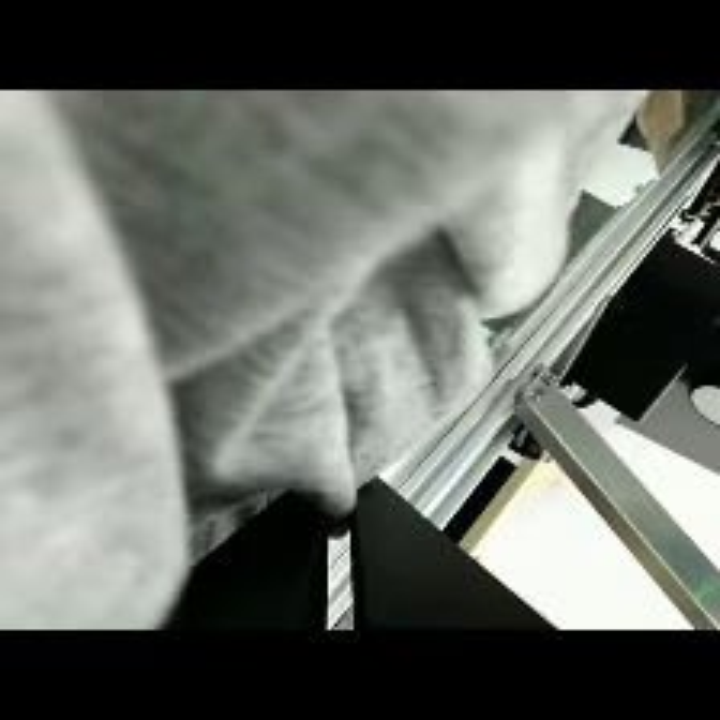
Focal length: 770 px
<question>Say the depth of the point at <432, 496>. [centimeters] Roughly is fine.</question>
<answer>approximately 44 centimeters</answer>
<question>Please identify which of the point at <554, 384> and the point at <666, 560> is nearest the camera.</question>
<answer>the point at <666, 560></answer>
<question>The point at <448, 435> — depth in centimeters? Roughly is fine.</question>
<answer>approximately 45 centimeters</answer>
